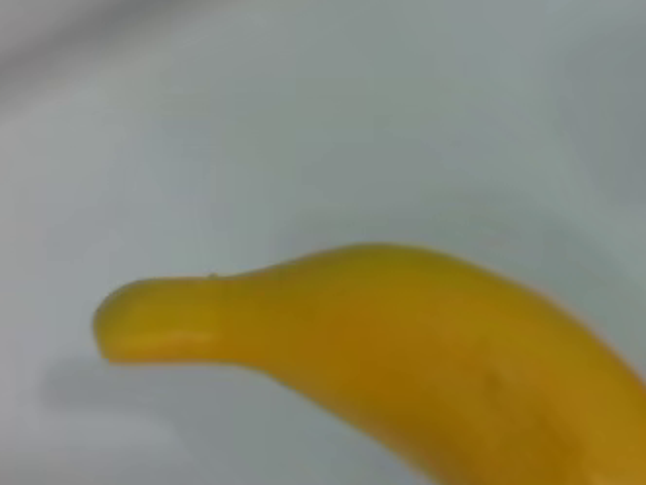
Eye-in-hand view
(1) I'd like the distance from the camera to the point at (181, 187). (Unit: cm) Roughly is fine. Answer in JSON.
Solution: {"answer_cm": 35}
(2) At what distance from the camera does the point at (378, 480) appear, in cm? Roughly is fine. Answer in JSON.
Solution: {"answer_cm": 31}
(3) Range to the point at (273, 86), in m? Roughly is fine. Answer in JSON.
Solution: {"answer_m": 0.37}
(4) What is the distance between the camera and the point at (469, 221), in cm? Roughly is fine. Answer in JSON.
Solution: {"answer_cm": 35}
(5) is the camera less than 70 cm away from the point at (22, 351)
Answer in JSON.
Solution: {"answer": true}
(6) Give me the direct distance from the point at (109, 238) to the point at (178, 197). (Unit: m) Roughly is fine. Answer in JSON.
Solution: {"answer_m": 0.02}
